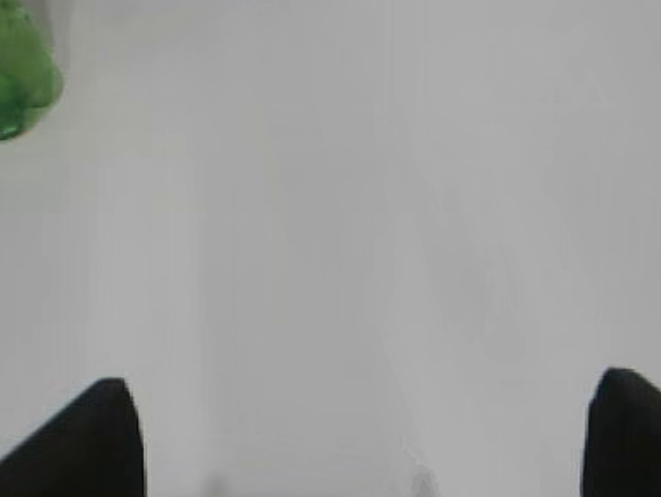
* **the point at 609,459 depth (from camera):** 107 mm
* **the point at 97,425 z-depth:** 104 mm
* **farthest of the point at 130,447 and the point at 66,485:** the point at 130,447
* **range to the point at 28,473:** 93 mm
